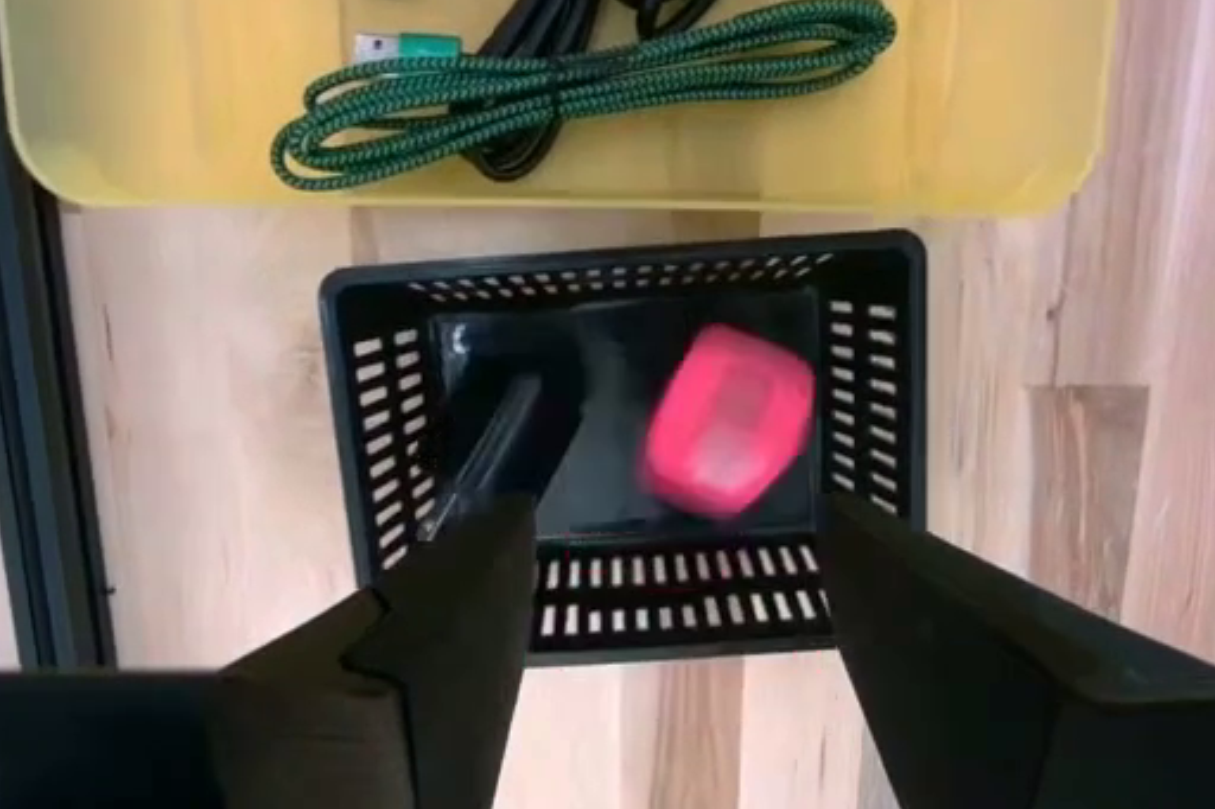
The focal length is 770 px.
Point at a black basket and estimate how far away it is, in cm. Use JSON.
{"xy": [668, 587], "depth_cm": 23.8}
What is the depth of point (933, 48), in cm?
23.2
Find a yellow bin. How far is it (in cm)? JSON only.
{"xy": [167, 53], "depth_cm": 22.4}
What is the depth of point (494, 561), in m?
0.083
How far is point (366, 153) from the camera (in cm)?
19.8
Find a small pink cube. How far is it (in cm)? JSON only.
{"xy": [727, 440], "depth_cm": 22.6}
